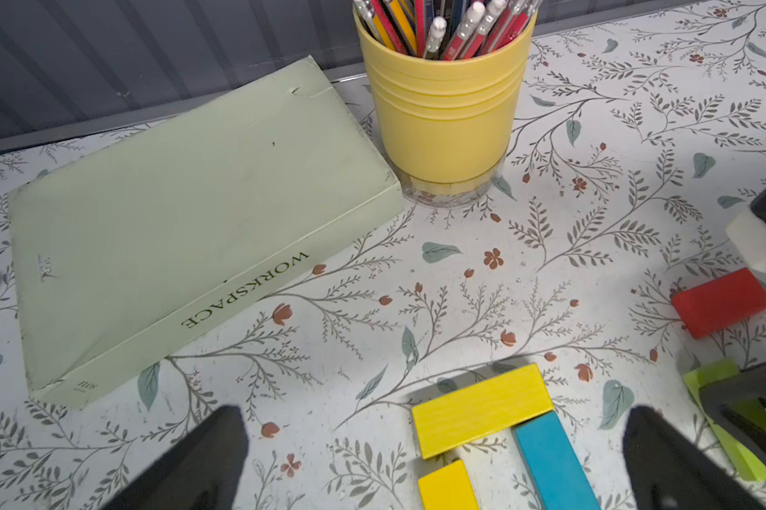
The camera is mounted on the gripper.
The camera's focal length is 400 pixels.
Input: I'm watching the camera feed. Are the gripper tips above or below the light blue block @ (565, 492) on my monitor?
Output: In the image, the gripper tips are above the light blue block @ (565, 492).
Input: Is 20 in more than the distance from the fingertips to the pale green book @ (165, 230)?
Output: Yes.
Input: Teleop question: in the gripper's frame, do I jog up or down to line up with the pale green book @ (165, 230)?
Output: To aim directly at the pale green book @ (165, 230), the end effector must shift, in its own frame, down.
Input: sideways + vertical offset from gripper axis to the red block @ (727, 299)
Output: To line the gripper up with the red block @ (727, 299) in its own frame, it should move 8.5 in to the right and 4.1 in down.
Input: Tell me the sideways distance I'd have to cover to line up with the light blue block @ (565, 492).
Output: 3.1 in to the right, more or less.
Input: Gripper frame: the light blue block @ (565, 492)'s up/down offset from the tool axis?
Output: Target offset 6.5 in down.
